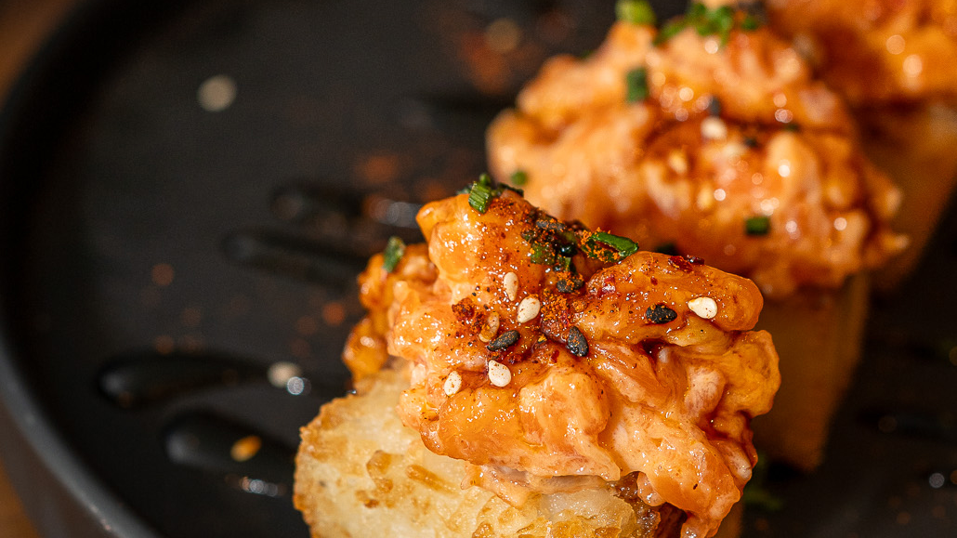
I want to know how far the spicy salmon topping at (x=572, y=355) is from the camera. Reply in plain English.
Depth: 285 millimetres.
